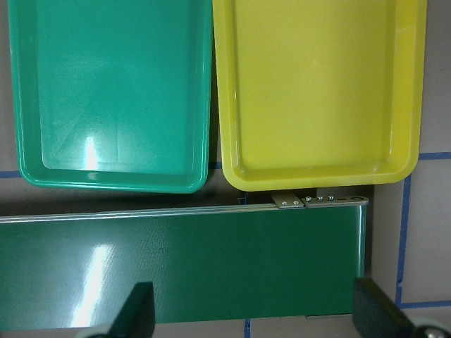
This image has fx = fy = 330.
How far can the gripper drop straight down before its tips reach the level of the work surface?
The drop is 12.2 inches.
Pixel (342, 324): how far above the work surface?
It's 0.0 inches up.
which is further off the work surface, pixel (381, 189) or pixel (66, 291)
Pixel (66, 291) is higher.
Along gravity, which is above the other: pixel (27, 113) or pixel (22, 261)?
Pixel (22, 261) is higher.
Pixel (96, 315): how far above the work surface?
It's 2.8 inches up.
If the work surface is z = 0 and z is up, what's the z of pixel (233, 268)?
It's 2.7 inches up.
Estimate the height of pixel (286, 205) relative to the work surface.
Its height is 2.5 inches.
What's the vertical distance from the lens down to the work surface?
It's 18.0 inches up.
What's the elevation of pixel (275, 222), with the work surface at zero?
It's 2.8 inches up.
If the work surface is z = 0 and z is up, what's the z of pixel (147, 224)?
Its height is 2.8 inches.
